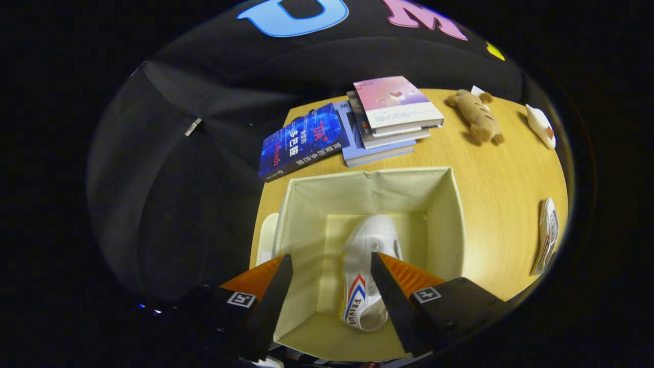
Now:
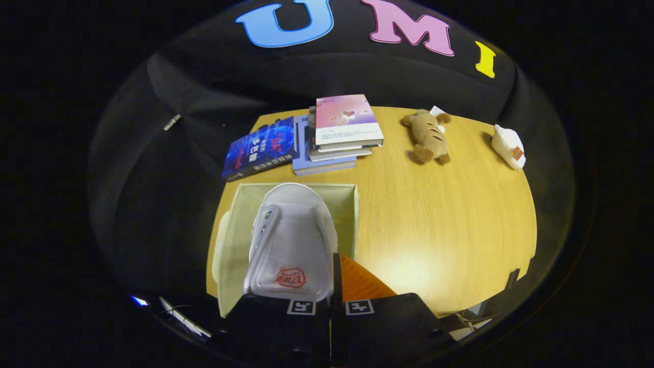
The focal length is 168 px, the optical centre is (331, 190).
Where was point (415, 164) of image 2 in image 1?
[473, 146]
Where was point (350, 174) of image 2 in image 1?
[410, 160]
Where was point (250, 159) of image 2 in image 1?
[291, 153]
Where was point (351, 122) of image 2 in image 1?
[402, 102]
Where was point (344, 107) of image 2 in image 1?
[387, 88]
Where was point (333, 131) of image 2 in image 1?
[387, 112]
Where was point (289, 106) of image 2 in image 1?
[319, 97]
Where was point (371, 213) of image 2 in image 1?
hidden
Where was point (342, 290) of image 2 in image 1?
on the gripper
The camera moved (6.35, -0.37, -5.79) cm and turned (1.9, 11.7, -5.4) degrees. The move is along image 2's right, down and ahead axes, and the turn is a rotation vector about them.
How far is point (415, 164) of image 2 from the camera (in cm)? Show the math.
Same point in image 1: (473, 146)
Lens distortion: too large to triangulate
Depth: about 42.0 cm
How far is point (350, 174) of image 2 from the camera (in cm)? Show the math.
Same point in image 1: (410, 160)
Lens distortion: too large to triangulate
Depth: about 43.3 cm
